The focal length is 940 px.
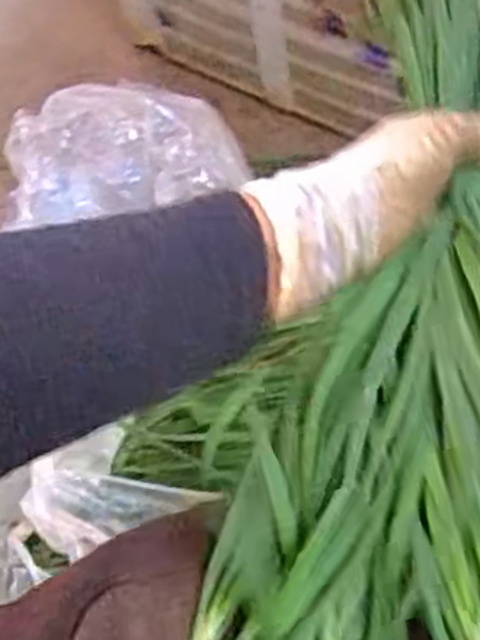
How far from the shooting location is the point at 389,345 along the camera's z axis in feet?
1.444

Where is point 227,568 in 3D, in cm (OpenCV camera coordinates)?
(-0.6, 12.1, 45.9)

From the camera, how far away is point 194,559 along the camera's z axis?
18.96 inches

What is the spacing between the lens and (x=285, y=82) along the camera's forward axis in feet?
4.249

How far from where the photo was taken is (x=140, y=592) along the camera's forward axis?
0.474 m

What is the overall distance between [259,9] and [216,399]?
0.583 metres

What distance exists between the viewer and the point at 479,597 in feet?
1.388

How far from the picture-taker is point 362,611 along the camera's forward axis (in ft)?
1.414

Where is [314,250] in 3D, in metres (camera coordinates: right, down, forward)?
(0.034, -0.031, 0.425)

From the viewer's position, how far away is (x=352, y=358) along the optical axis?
43.9cm

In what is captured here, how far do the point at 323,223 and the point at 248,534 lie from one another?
15.6 cm

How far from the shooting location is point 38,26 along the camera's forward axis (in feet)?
5.295

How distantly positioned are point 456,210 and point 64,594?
272mm

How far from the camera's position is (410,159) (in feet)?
1.403

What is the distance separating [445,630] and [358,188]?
20.4cm

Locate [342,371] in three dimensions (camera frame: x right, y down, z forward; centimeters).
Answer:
(4.8, 2.4, 43.9)
